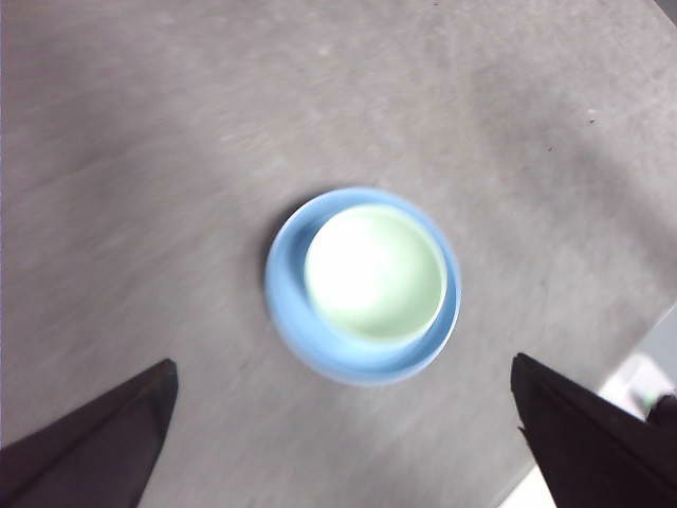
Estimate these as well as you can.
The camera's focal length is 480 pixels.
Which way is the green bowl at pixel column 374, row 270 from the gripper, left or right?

right

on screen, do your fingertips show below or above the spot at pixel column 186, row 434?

above

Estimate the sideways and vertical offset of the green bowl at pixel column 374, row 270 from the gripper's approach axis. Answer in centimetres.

2.9 cm right / 12.2 cm down

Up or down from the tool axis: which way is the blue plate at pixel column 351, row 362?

down

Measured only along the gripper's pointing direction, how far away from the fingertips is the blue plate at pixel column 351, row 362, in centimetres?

29.4 cm

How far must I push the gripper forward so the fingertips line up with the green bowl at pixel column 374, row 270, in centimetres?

36.3 cm

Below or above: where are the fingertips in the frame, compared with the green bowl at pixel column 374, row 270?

below

